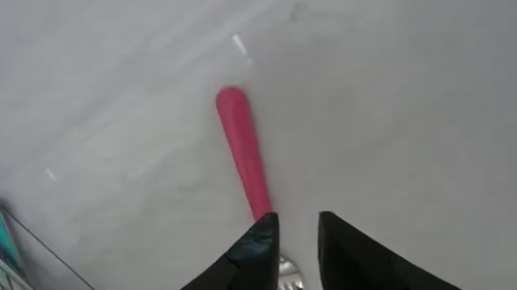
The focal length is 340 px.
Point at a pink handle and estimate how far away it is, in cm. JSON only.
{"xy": [233, 105], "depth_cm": 20.6}
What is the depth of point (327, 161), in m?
0.222
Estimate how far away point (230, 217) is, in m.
0.238
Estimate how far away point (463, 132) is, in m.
0.213
